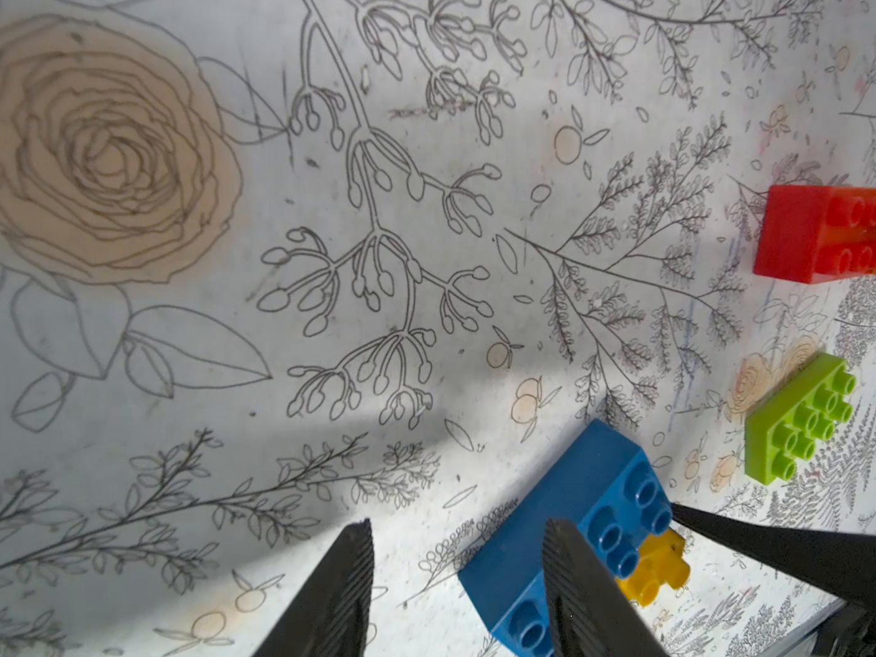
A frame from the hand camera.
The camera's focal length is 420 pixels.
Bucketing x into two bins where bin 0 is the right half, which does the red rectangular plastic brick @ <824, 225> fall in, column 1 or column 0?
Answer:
column 0
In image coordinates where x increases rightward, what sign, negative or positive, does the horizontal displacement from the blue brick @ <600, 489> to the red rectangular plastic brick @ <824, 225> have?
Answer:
positive
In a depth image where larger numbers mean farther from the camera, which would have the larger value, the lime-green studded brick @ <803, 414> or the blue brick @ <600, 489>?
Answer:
the lime-green studded brick
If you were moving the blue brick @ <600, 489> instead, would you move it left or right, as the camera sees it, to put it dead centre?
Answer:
left
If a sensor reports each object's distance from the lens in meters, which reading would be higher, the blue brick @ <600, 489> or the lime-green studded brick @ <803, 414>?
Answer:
the lime-green studded brick
